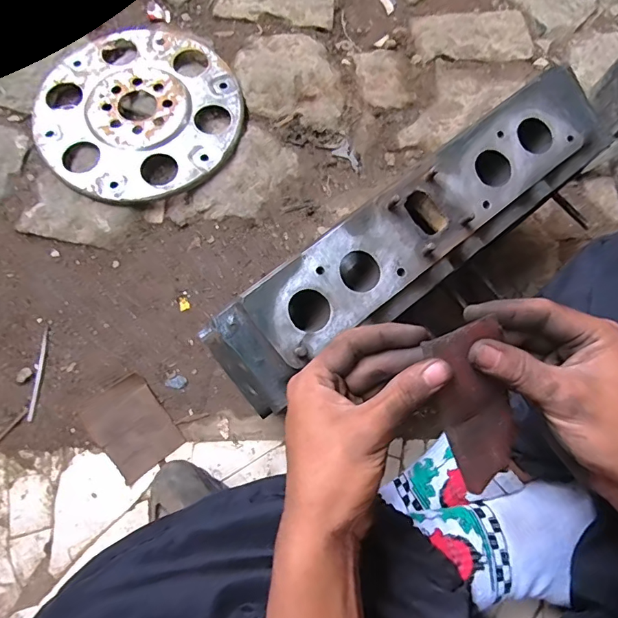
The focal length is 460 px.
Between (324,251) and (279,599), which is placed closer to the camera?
(279,599)

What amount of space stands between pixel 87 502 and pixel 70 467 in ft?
0.137

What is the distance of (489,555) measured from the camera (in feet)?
1.236

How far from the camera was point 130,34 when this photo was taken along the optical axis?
62.4 cm

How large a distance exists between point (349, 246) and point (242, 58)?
0.415 metres

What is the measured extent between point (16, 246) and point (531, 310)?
1.851 feet

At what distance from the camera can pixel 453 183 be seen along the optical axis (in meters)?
0.402

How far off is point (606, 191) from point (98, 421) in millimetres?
719

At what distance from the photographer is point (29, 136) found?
0.584 metres

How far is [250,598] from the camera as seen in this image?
0.290m

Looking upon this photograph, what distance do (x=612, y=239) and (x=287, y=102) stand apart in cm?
42.9

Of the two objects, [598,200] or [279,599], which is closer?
[279,599]

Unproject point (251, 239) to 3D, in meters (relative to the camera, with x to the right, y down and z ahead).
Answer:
(-0.072, -0.087, 0.571)

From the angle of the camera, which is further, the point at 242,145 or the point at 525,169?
the point at 242,145

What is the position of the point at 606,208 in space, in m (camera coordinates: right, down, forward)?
(0.415, -0.140, 0.635)

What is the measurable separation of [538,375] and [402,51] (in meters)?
0.587

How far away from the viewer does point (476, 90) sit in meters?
0.659

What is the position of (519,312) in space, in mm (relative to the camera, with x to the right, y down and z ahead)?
(129, 2, 279)

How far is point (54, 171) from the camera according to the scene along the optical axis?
0.562 metres

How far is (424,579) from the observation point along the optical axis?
0.340 meters

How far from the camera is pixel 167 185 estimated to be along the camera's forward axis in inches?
22.06

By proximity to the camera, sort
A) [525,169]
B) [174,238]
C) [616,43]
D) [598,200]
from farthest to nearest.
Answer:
[616,43] → [598,200] → [174,238] → [525,169]

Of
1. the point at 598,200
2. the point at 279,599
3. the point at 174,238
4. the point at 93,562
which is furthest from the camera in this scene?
the point at 598,200
